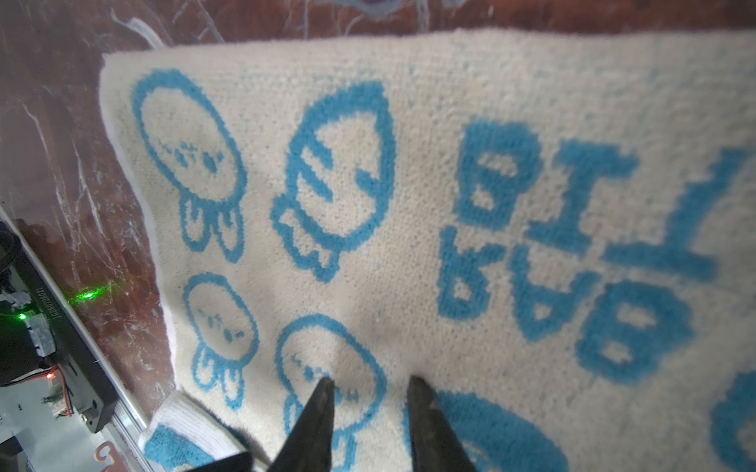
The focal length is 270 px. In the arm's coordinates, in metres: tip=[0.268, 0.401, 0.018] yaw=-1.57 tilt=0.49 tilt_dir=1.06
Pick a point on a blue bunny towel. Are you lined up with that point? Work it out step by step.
Blue bunny towel: pixel (468, 209)
Where the gripper would land: (372, 377)
Gap right in the picture ≈ 0.028 m
Gap up in the picture ≈ 0.061 m
Picture right, in the arm's axes = (cos(yaw), sin(yaw)) = (cos(-1.57), sin(-1.57)) = (0.001, -1.000)
Picture up, in the arm's axes = (-sin(yaw), cos(yaw)) = (1.000, 0.001)
Move = gap right × picture right + gap up × picture up = 0.028 × (0.001, -1.000) + 0.061 × (1.000, 0.001) = (0.061, -0.028) m
New position = tip + move = (0.268, 0.401) + (0.061, -0.028) = (0.329, 0.373) m
Distance to move = √(0.061² + (-0.028)²) = 0.067 m
Lined up (within 0.02 m)? 0.067 ≥ 0.02, so no
